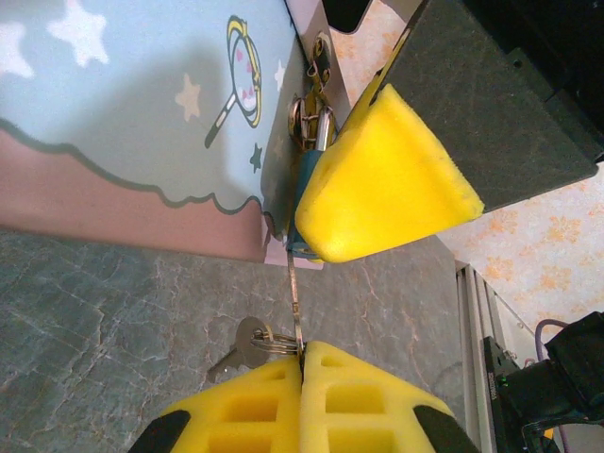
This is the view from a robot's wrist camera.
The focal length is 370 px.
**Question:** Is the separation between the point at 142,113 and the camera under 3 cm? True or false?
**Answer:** False

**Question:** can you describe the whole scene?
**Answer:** a gripper with yellow fingers holds a key near a blue padlock, with another key hanging from the same ring. the padlock is on a light blue and pink box with stars, resting on a gray marbled surface. on the right there's pale wallpaper with an orange floral pattern and some black equipment.

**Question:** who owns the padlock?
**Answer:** can't tell from the photo

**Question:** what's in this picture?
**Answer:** a yellow gripper is holding a key up to a blue padlock on a pastel box decorated with stars.

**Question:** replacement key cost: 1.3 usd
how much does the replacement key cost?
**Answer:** the replacement key costs 1.3 usd.

